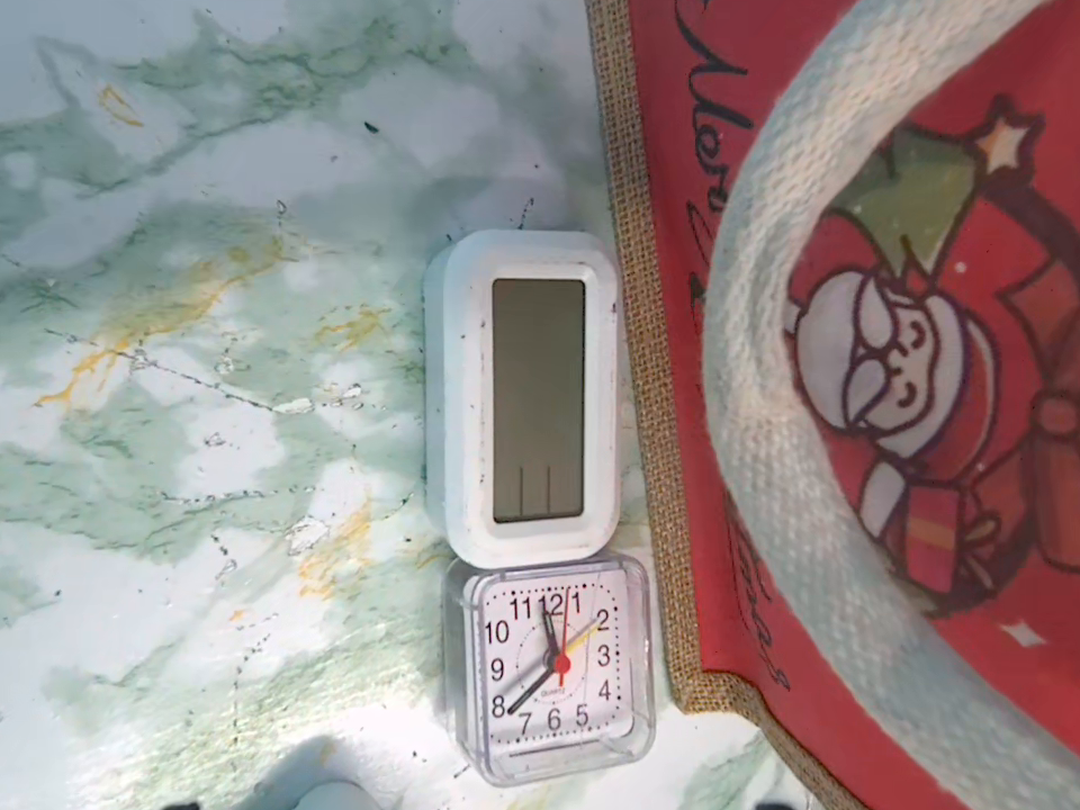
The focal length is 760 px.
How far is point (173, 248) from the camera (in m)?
0.205
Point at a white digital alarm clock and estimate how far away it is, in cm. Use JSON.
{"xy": [519, 288], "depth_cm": 21.1}
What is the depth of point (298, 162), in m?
0.214
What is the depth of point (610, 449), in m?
0.224
